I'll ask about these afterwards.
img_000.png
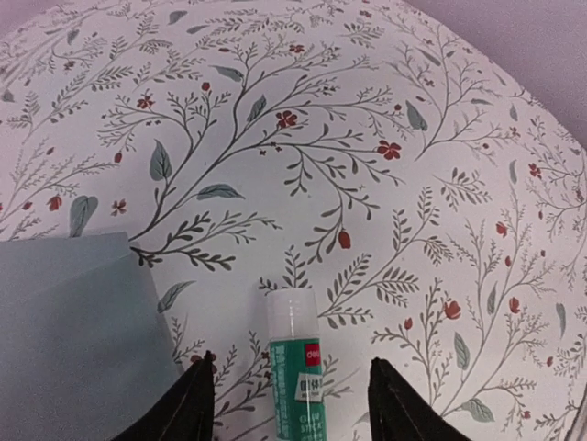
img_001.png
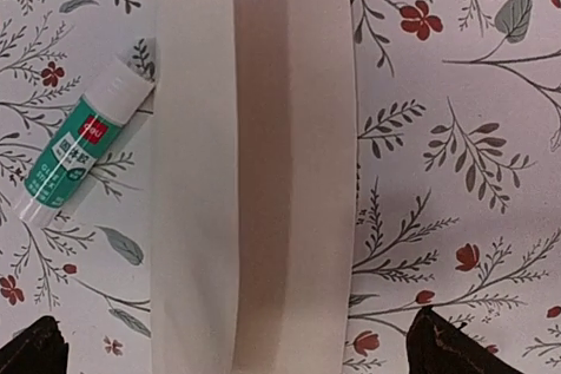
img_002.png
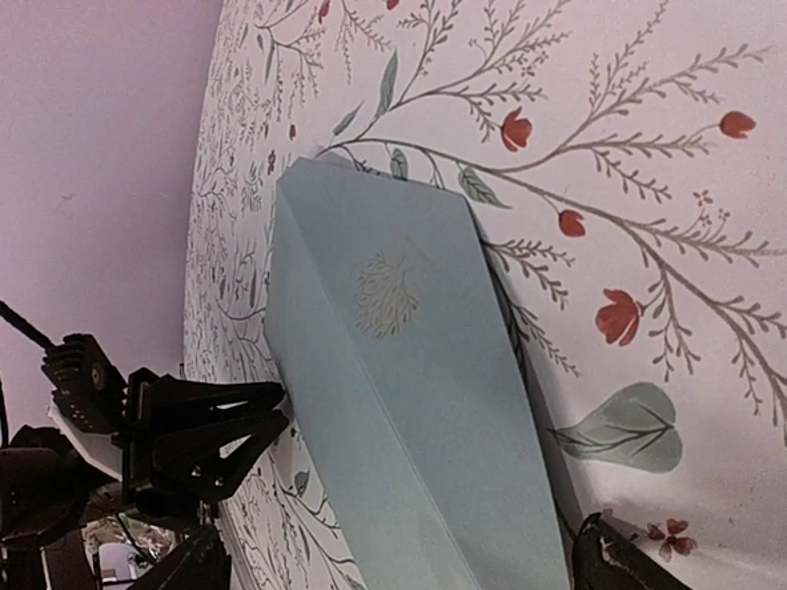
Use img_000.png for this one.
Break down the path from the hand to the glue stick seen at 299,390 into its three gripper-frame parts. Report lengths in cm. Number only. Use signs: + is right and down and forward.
[0.3, 3.0, 1.3]
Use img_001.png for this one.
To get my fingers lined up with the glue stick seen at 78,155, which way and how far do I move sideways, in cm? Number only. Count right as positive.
-6.6
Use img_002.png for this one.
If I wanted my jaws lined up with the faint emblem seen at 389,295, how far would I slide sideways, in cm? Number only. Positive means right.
-0.2
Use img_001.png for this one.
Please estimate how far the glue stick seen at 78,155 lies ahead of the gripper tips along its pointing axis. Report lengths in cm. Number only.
8.3
